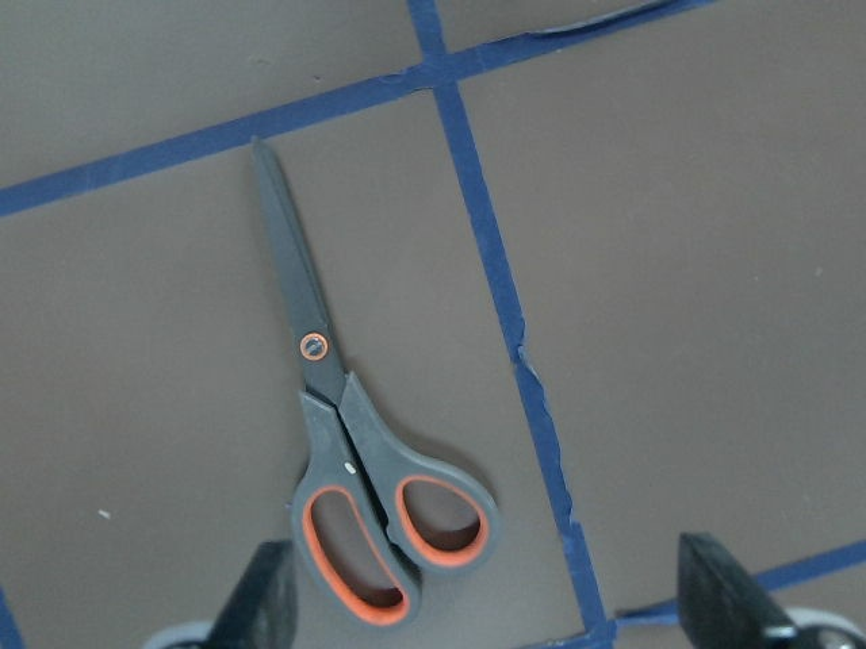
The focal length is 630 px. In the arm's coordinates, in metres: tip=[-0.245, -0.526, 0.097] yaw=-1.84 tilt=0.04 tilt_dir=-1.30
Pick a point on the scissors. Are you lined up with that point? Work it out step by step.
Scissors: pixel (361, 469)
Going straight down, the gripper lands at: (458, 449)
Offset right in the picture: about -0.040 m
Offset up in the picture: about -0.007 m
Picture right, in the arm's axes = (cos(yaw), sin(yaw)) = (cos(-1.84), sin(-1.84)) = (-0.266, -0.964)
Picture up, in the arm's axes = (-sin(yaw), cos(yaw)) = (0.964, -0.266)
Move = offset right * picture right + offset up * picture up = -0.040 * (-0.266, -0.964) + (-0.007) * (0.964, -0.266) = (0.004, 0.040) m
New position = tip + move = (-0.245, -0.526) + (0.004, 0.040) = (-0.241, -0.486) m
Length of the move = sqrt(0.004^2 + 0.040^2) = 0.040 m
Lined up (within 0.02 m)? 0.040 >= 0.02, so no
